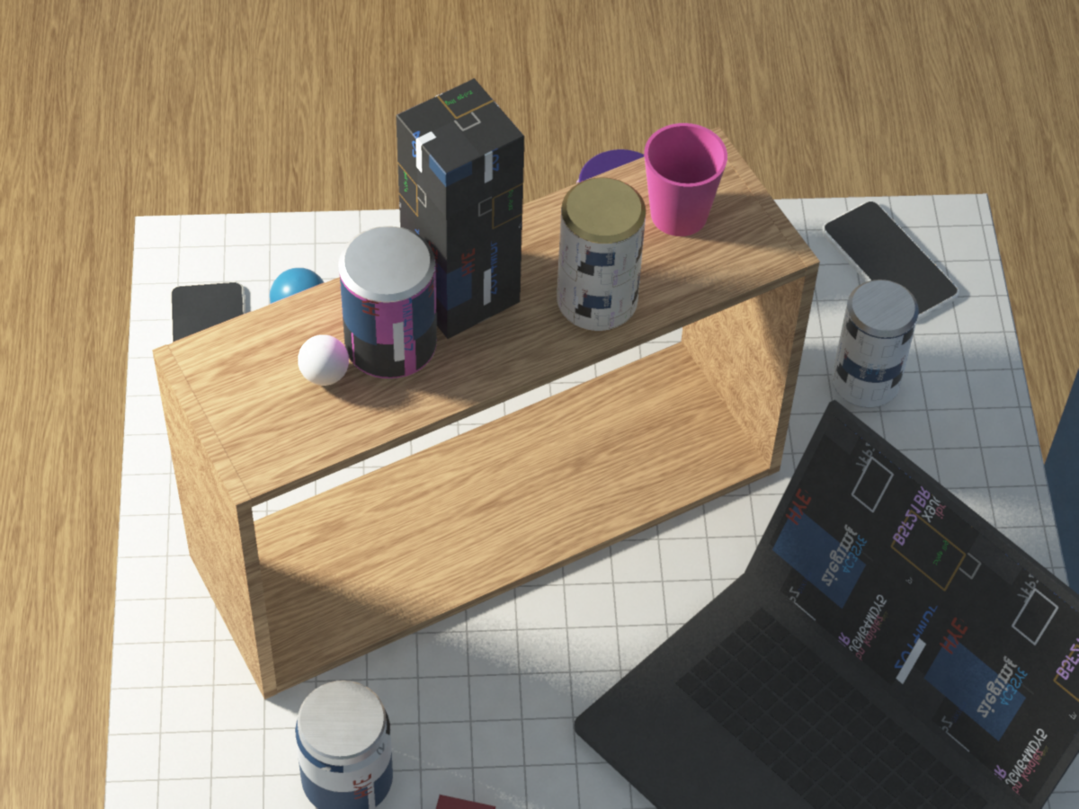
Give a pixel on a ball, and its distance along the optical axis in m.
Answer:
(323, 360), 1.888 m

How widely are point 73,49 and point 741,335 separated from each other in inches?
65.09

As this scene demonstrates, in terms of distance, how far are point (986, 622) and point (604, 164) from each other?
1.893 ft

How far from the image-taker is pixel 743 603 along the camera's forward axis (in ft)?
7.102

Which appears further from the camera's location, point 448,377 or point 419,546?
point 419,546

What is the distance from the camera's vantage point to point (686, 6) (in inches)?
141.71

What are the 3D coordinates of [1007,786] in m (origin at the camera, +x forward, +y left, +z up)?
(2.060, -0.400, -0.326)

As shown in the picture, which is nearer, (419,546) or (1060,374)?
(419,546)

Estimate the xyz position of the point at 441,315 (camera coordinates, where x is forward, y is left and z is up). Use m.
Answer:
(1.932, 0.079, 0.072)

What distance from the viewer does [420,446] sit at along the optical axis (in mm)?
2268

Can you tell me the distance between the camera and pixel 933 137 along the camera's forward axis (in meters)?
3.464

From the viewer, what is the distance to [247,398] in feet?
6.263

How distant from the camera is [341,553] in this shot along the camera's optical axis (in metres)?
2.184

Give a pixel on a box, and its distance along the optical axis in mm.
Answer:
[464,200], 1817 mm

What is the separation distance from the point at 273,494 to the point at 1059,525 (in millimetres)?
1281

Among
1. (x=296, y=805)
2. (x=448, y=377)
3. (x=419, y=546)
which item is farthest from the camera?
(x=419, y=546)

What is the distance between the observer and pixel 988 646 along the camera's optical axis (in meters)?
2.028

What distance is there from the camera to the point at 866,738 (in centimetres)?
209.1

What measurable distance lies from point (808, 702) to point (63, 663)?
45.95 inches
